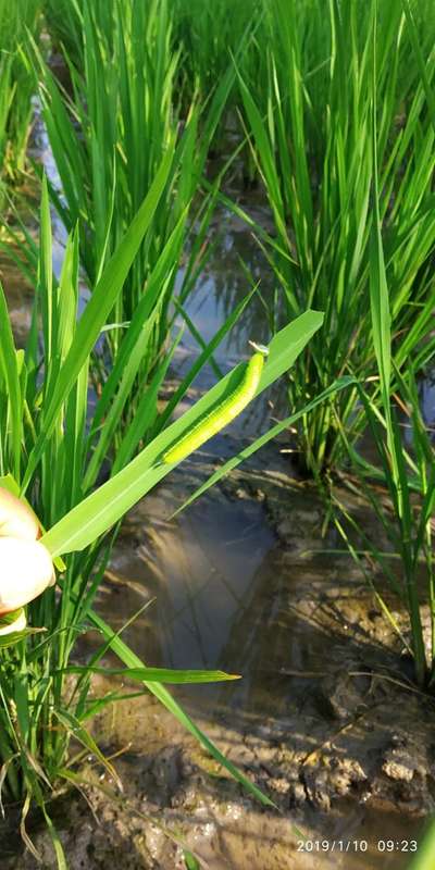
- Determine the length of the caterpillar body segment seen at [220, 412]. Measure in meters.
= 0.035
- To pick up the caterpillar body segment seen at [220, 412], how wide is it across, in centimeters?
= 0.5
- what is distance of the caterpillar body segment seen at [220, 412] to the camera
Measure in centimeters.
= 23.1
